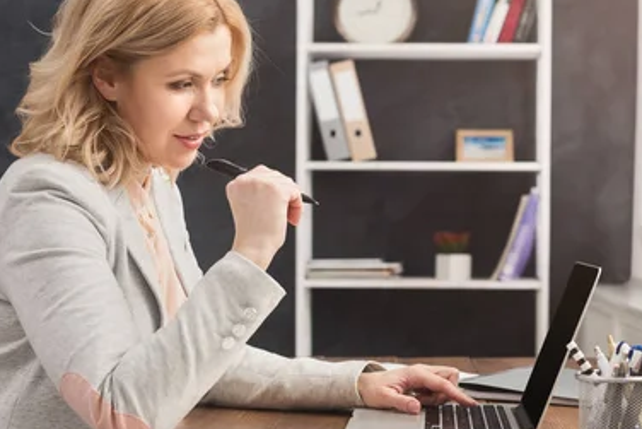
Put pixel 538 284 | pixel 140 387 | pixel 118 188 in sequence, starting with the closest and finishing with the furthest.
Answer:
pixel 140 387 → pixel 118 188 → pixel 538 284

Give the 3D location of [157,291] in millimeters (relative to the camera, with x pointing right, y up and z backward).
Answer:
(-220, -104, -1749)

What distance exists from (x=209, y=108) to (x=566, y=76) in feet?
8.26

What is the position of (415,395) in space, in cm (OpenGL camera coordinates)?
(14, -26, -185)

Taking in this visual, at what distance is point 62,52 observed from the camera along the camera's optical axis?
1841 mm

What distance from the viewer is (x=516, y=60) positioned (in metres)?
4.18

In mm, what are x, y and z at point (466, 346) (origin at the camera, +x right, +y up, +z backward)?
(485, -437, -4235)

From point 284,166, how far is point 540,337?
3.40 ft

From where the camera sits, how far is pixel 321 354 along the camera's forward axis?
14.0 feet

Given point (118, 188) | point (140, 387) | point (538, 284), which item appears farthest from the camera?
point (538, 284)

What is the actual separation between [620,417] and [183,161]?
2.65 ft

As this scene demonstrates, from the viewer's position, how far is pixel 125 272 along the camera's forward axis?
1.71 metres

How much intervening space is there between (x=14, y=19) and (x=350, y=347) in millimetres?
1556

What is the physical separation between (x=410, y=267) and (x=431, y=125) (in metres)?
0.47

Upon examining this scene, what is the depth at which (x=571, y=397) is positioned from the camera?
1.89 metres

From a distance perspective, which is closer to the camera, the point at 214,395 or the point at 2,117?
the point at 214,395

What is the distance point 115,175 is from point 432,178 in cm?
250

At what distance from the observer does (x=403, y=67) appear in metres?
4.19

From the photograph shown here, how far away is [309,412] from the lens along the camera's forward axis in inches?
72.9

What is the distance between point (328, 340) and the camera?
4.25 m

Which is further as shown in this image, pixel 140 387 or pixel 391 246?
pixel 391 246

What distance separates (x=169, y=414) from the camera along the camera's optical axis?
152 cm

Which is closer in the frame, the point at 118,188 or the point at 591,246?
the point at 118,188
